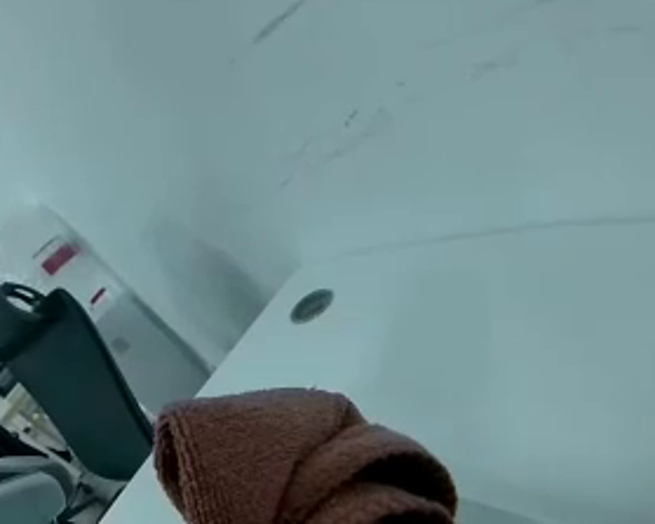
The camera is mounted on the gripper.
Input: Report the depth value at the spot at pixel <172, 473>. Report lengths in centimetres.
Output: 8.1 centimetres
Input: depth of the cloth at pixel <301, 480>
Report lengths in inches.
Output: 3.0 inches
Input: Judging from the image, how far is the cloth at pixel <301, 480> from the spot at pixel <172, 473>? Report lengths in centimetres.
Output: 3.9 centimetres
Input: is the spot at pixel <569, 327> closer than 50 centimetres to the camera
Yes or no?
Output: Yes
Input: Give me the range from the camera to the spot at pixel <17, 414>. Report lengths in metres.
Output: 2.059 metres
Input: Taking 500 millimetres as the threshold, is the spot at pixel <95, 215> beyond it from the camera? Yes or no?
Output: Yes
